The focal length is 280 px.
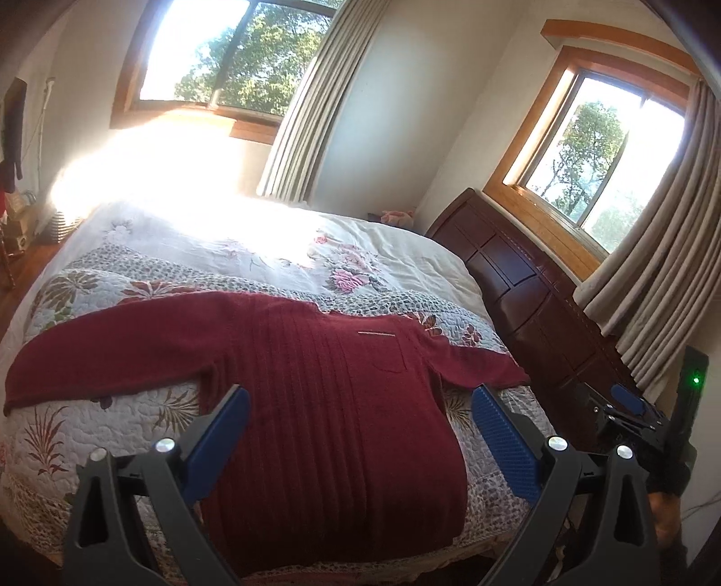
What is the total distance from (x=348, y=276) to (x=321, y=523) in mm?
886

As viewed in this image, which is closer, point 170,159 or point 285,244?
point 285,244

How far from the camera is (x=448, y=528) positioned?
0.37m

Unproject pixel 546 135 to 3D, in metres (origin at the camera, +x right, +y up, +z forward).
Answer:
(1.192, 1.090, 1.208)

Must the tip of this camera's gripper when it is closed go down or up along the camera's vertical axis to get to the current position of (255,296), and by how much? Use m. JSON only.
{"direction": "up", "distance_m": 0.055}

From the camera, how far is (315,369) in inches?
16.81

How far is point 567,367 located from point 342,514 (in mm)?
1077

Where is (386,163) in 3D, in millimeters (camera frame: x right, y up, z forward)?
(204, 1111, 1946)

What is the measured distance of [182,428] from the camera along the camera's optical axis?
291 mm

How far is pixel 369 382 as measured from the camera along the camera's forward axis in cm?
45.2

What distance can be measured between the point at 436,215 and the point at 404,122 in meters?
0.79

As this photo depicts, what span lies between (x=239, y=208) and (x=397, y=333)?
1079 millimetres

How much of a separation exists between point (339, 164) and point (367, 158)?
0.22 m

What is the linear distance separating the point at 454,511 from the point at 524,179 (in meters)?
1.81

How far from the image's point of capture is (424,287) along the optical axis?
116.2cm

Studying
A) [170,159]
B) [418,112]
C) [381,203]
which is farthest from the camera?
[381,203]

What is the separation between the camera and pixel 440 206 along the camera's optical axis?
6.616 feet

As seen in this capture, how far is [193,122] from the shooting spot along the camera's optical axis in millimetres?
1328

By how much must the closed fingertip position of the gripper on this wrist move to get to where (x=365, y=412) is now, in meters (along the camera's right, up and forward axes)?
(0.008, -0.128, 0.275)

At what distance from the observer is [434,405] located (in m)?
0.51

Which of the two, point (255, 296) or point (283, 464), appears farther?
point (255, 296)

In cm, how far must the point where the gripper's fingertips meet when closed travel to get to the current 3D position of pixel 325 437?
26.9

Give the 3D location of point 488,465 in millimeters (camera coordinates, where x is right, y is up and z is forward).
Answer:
(297, -370, 514)

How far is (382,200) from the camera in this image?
85.45 inches

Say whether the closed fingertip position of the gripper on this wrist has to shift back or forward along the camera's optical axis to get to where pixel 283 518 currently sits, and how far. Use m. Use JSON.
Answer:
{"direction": "forward", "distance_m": 0.133}

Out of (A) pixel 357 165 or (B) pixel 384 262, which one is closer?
(B) pixel 384 262

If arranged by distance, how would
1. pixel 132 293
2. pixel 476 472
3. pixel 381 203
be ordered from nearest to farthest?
pixel 132 293
pixel 476 472
pixel 381 203
